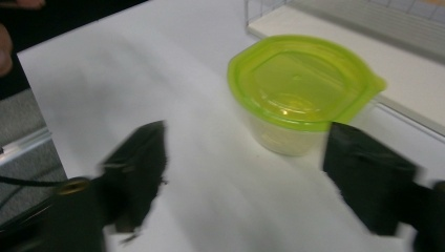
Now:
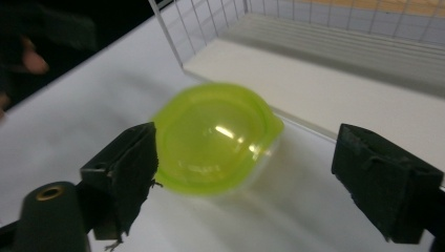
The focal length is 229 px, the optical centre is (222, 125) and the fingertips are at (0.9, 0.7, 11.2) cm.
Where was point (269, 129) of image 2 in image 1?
[364, 94]
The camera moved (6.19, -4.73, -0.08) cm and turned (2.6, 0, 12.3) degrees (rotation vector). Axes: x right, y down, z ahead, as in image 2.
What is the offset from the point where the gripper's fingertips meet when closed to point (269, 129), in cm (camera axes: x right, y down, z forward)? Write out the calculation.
Match in image 1: (364, 94)
Lens distortion: small
With the camera's turn undone = (364, 94) rotated by (-2.6, 0, -12.3) degrees = (354, 75)
Disparity in x = 354 - 269 = 85 px
Pixels from centre = 354 - 222 = 132 px
Depth = (focal length * move right - pixels from centre * move ahead) / disparity = (229 * 6.19 - 132 * (-0.08)) / 85 = (1417.51 - (-10.56)) / 85 = 1428.07 / 85 = 16.8 cm
Right of the camera = (x - centre x) * depth / focal length = (269 - 222) * 16.8 / 229 = 3.4 cm
Down from the camera = (y - centre y) * depth / focal length = (129 - 125) * 16.8 / 229 = 0.3 cm
From the fingertips = (right, down, depth) - fingertips = (3.4, 0.3, 16.8) - (0.9, 0.7, 11.2) = (2.5, -0.4, 5.6) cm
Between the fingers? no
